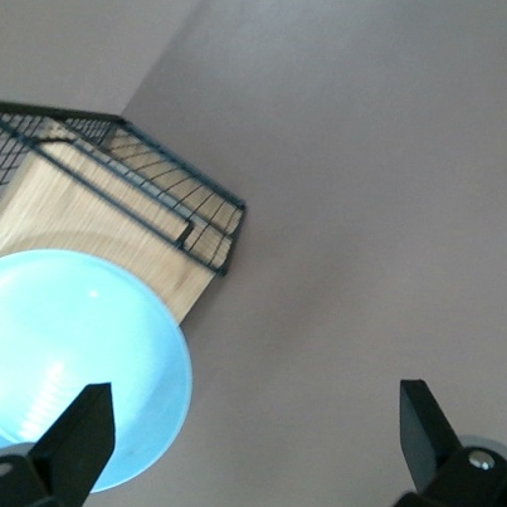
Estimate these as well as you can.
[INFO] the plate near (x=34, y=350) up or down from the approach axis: down
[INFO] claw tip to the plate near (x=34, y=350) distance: 25.4 cm
